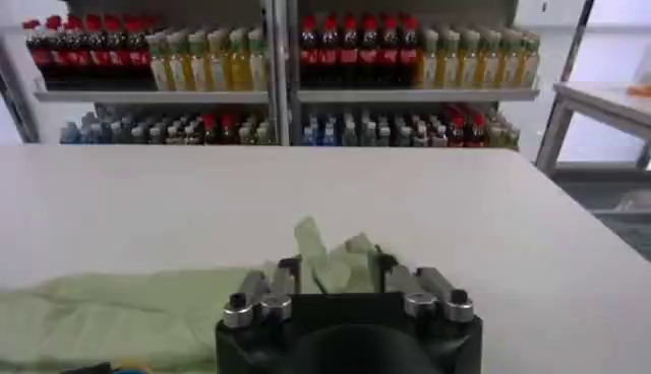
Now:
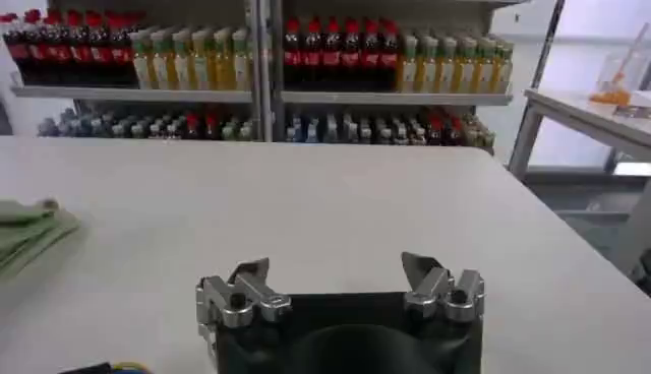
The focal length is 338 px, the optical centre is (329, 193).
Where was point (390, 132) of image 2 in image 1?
[409, 130]
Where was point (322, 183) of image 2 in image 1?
[342, 190]
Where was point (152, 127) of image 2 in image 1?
[169, 129]
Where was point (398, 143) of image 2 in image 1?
[418, 143]
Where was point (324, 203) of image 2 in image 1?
[345, 213]
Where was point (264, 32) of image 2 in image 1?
[280, 30]
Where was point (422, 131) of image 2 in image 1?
[443, 129]
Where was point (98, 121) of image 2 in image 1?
[117, 124]
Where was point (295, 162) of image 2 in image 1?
[313, 167]
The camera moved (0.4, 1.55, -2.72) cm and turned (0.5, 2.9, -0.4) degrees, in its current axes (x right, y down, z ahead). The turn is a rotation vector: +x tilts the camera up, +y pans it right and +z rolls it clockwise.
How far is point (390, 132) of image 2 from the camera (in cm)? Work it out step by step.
In image 1: (409, 130)
Lens distortion: small
With the camera's turn undone = (409, 130) rotated by (-0.5, -2.9, 0.4) degrees = (391, 134)
Disparity in y = 134 - 132 = 2 px, too small to triangulate
Estimated depth ≈ 136.1 cm
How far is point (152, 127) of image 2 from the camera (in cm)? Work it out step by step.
In image 1: (169, 129)
Lens distortion: small
With the camera's turn undone = (169, 129) rotated by (-0.5, -2.9, 0.4) degrees = (148, 129)
Disparity in x = 148 - 152 = -4 px, too small to triangulate
Estimated depth ≈ 133.9 cm
